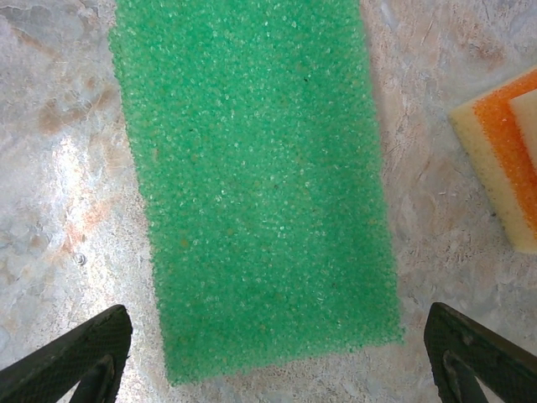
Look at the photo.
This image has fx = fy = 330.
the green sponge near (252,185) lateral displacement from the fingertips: left: 10 millimeters
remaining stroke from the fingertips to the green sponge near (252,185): 45 millimeters
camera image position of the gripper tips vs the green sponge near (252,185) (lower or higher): lower
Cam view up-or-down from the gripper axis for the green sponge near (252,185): up
